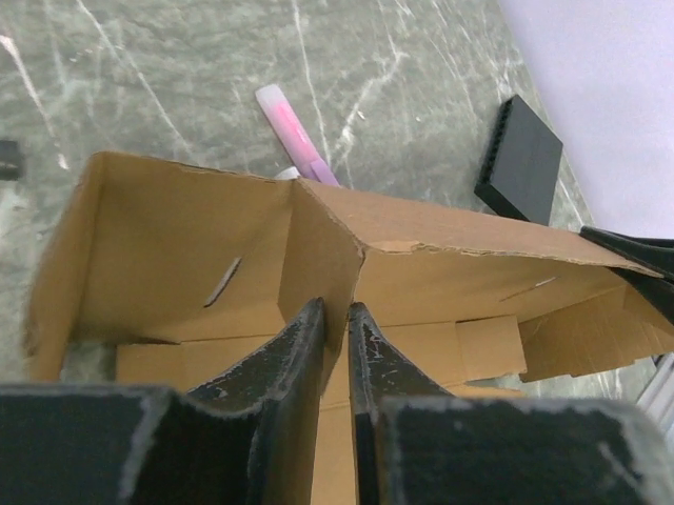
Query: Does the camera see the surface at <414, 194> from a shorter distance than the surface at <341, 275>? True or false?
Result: false
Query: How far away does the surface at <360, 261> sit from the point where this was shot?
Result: 5.1 inches
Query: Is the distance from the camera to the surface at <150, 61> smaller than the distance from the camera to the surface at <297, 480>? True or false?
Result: false
